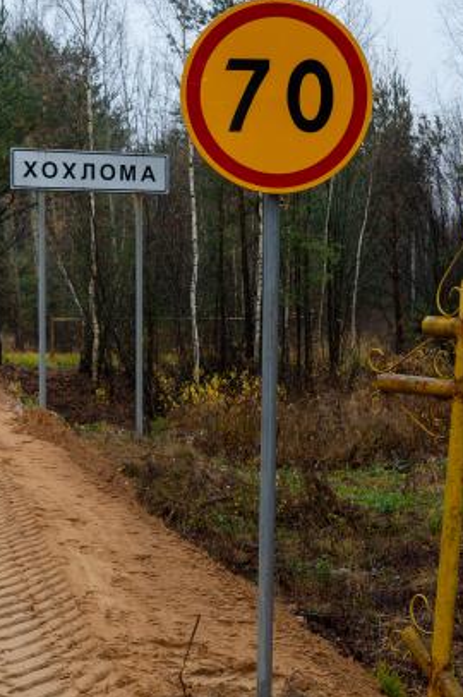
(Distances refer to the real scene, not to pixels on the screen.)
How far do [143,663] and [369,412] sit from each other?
8.65 metres

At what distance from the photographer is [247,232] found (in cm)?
2739

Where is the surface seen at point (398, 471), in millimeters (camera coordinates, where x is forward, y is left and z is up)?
(10836, -1897, -1390)

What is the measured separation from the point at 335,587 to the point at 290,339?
23.5 metres

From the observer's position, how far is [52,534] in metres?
6.59

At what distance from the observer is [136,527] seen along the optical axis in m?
7.15

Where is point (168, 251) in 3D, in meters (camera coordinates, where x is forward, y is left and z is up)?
(23.63, 1.54, 2.39)

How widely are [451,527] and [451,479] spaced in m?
0.15

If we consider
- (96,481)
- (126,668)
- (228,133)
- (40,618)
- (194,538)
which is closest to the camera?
(228,133)

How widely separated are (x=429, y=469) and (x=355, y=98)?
7.84 m

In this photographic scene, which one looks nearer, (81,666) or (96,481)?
(81,666)

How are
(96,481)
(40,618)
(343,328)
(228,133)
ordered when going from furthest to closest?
(343,328)
(96,481)
(40,618)
(228,133)

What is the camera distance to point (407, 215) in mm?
33863

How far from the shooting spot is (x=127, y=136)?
1178 inches

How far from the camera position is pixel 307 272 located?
2643 cm

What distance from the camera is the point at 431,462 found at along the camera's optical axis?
10919 mm

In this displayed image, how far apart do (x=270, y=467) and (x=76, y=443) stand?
25.7 ft

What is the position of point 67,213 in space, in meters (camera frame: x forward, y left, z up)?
(30.88, 5.25, 4.33)

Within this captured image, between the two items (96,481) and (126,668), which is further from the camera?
(96,481)

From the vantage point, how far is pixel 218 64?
315 cm

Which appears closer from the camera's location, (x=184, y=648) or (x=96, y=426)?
(x=184, y=648)

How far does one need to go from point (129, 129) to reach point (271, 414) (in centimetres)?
2721

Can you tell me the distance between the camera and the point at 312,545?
7.41 meters
